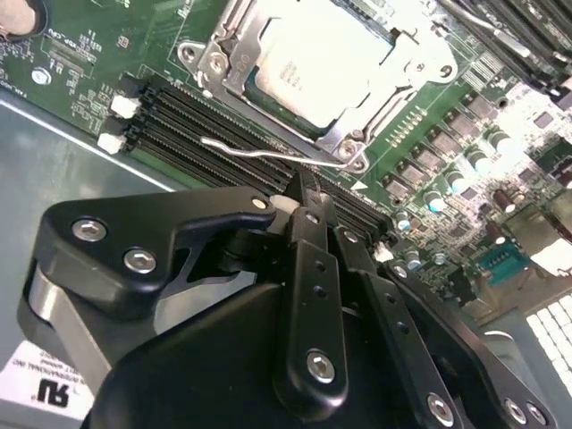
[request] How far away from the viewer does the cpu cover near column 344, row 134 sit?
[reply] The cpu cover near column 344, row 134 appears at a camera distance of 6.4 inches.
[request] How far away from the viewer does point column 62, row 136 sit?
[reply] Point column 62, row 136 appears at a camera distance of 6.6 inches.
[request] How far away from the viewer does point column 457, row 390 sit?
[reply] Point column 457, row 390 appears at a camera distance of 3.5 inches.
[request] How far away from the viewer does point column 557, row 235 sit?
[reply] Point column 557, row 235 appears at a camera distance of 6.6 inches.
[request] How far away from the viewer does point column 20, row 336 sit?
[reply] Point column 20, row 336 appears at a camera distance of 4.1 inches.
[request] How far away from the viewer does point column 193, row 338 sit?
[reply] Point column 193, row 338 appears at a camera distance of 2.5 inches.
